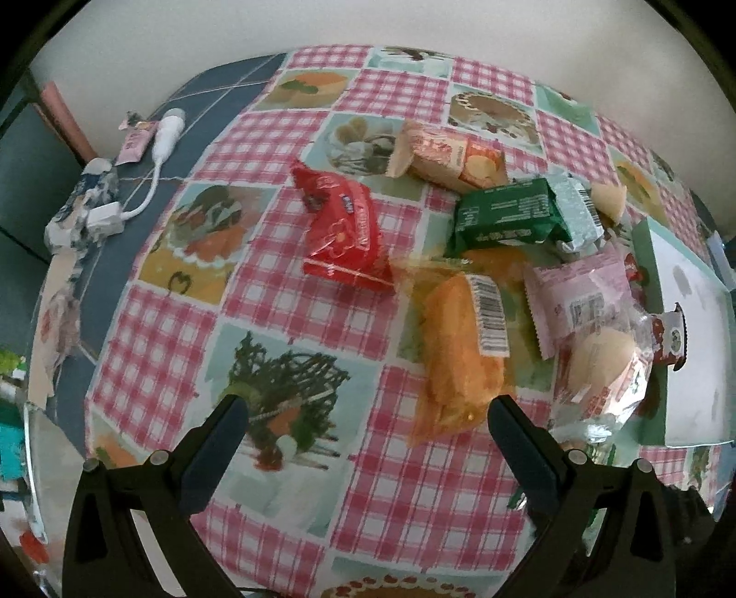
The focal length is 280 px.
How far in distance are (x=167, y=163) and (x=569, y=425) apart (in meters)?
0.487

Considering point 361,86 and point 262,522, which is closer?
point 262,522

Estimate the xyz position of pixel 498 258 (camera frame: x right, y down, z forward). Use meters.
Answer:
(0.100, -0.043, 0.194)

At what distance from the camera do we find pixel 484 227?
0.555 ft

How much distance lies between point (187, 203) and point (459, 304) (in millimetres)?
268

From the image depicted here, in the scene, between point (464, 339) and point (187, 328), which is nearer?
point (464, 339)

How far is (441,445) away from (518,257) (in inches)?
5.87

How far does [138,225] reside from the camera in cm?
22.6

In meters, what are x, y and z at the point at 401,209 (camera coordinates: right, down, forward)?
(0.028, -0.084, 0.210)

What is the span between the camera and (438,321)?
14.0 cm

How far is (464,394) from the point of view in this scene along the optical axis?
0.125 m

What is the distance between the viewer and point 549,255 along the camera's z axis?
193mm

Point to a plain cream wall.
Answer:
[368,23]

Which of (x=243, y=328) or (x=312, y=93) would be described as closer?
(x=243, y=328)

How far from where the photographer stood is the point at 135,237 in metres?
0.221

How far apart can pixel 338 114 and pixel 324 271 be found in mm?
233

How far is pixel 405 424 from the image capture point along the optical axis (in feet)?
0.532

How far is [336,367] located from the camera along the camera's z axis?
17.5cm
